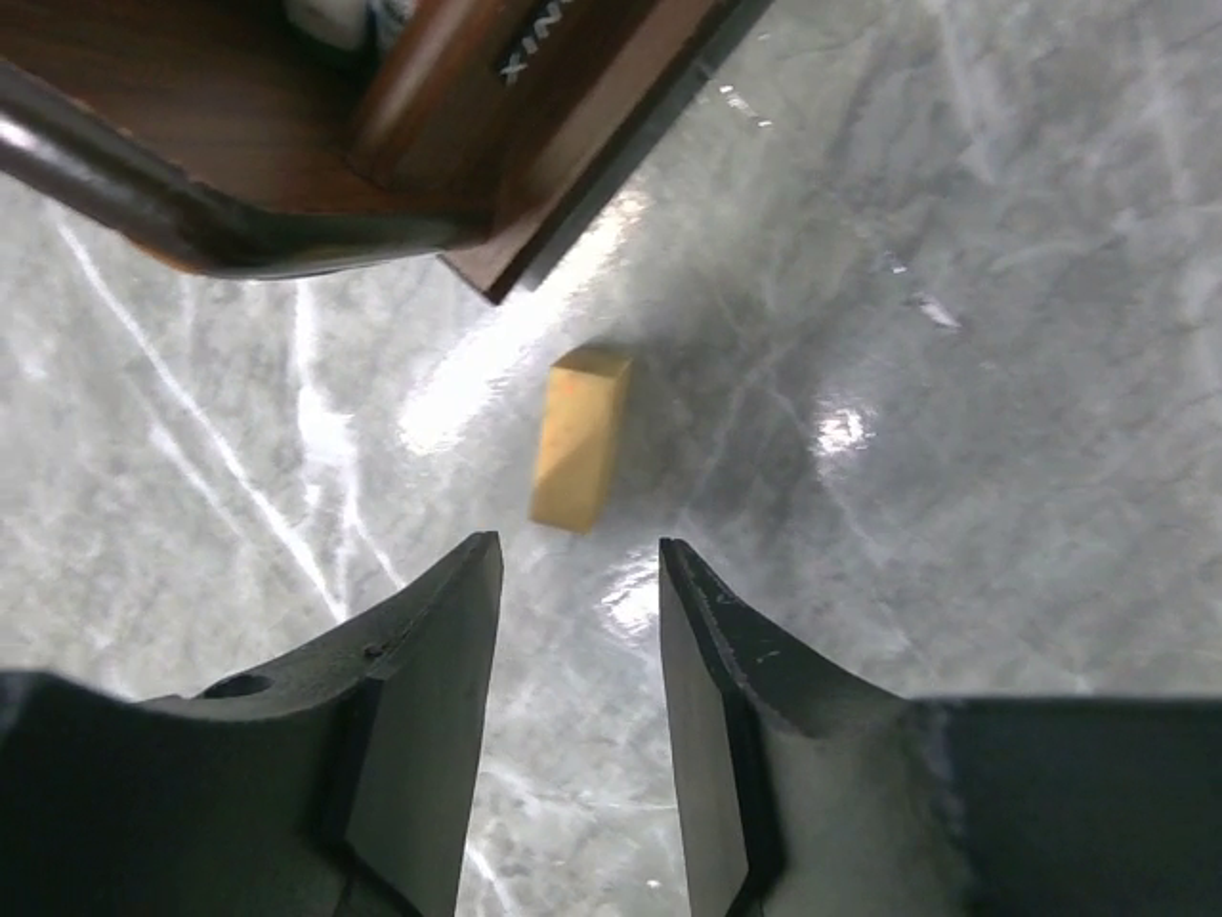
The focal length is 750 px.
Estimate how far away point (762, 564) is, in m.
0.167
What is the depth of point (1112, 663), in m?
0.160
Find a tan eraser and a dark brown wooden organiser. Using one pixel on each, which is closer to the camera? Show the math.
Tan eraser: at (579, 436), depth ≈ 13.5 cm
Dark brown wooden organiser: at (230, 115), depth ≈ 8.1 cm
Comparison: 8.1 < 13.5
Answer: dark brown wooden organiser
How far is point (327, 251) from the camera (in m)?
0.085
